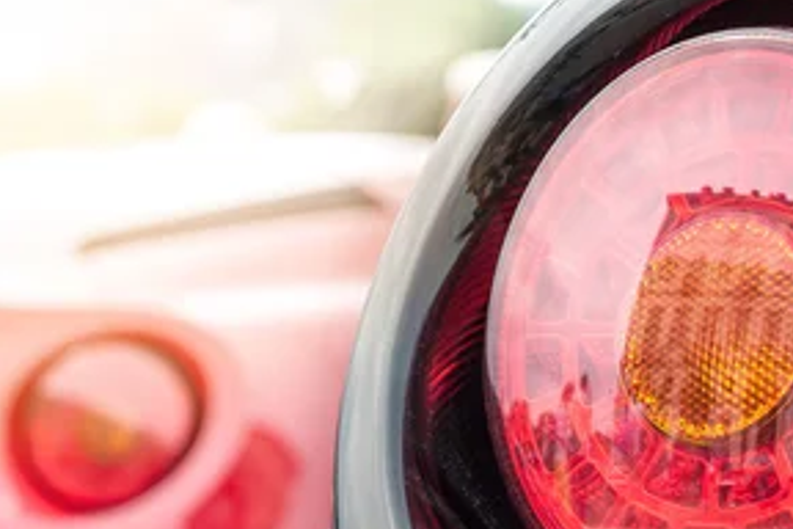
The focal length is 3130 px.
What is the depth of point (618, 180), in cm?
76.8
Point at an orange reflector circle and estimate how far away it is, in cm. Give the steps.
Pixel: (720, 326)
Opposite edges: (675, 436), (764, 219)
Size in the image = sqrt((764 - 675)^2 + (436 - 219)^2) = 235 px
Actual size ≈ 5.6 cm
Distance from the camera = focal length * actual size / size in the image = 3130 * 5.6 / 235 = 74.6 cm
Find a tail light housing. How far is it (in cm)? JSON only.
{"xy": [706, 343], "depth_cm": 74.4}
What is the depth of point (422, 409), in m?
0.806
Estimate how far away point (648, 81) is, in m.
0.769
